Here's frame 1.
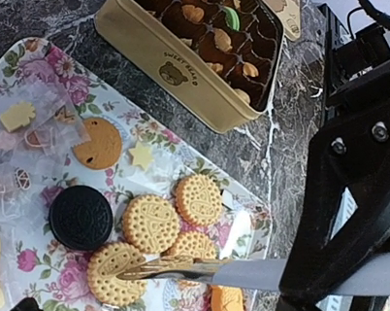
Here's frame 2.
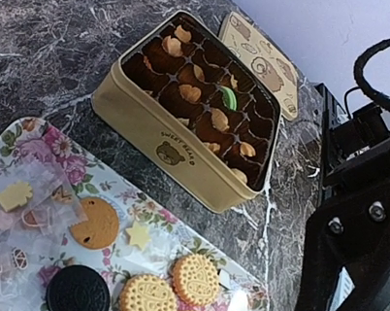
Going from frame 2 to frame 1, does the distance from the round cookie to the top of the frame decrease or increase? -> Decrease.
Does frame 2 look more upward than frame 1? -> Yes.
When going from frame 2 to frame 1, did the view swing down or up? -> Down.
